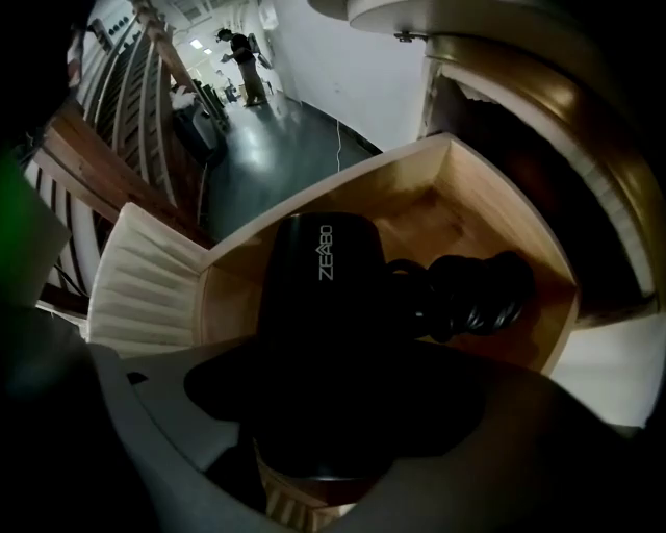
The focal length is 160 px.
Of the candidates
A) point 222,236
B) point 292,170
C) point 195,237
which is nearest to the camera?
point 195,237

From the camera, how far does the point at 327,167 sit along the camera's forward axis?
3.638ft

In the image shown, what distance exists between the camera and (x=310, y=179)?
42.72 inches

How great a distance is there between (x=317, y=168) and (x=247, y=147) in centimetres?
113.8

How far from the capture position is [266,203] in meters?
1.058

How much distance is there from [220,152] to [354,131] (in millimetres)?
1525

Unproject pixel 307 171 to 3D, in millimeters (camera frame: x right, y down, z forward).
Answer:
(-184, -716, 1125)

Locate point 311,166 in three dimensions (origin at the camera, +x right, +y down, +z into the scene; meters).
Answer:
(-0.155, -0.774, 1.141)

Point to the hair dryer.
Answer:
[317,313]

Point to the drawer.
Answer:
[416,193]

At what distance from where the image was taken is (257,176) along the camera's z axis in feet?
3.942

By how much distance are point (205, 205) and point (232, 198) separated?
0.869 ft

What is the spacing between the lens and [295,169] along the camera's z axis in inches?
45.57

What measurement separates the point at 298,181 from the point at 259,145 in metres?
0.971

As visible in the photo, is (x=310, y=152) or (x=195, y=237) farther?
(x=310, y=152)

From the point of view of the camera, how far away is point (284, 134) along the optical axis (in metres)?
1.439

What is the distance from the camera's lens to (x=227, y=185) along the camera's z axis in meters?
1.214

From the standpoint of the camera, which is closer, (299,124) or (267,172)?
(267,172)

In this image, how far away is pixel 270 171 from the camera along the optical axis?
1.201 meters
